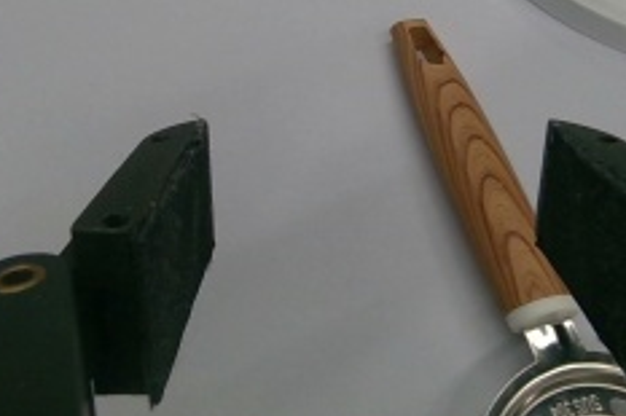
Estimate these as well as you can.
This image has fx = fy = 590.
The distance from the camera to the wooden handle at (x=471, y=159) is 17.9 centimeters.
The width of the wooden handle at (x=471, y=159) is 1.9 centimeters.
